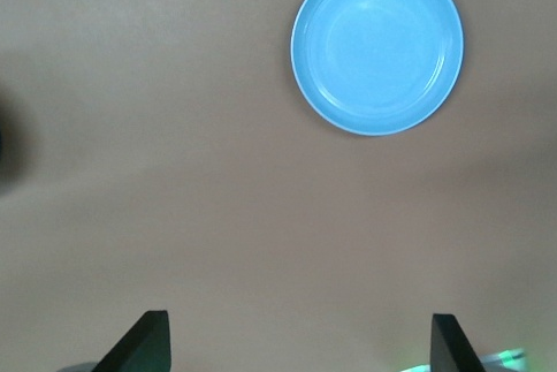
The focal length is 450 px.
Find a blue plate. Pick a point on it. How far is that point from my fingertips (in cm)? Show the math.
Where the fingertips would meet: at (305, 322), depth ≈ 16.4 cm
Blue plate: at (375, 40), depth ≈ 52.8 cm
Forward = object depth − fingertip depth = 52.8 − 16.4 = 36.4 cm
Right of the fingertips ≈ 6.0 cm
Down from the fingertips ≈ -20.2 cm
Distance = √(forward² + right² + down²) = √(36.4² + 6.0² + (-20.2)²) = 42.1 cm
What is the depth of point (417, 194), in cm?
58.5
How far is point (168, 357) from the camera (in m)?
0.150
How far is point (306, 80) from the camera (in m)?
0.534
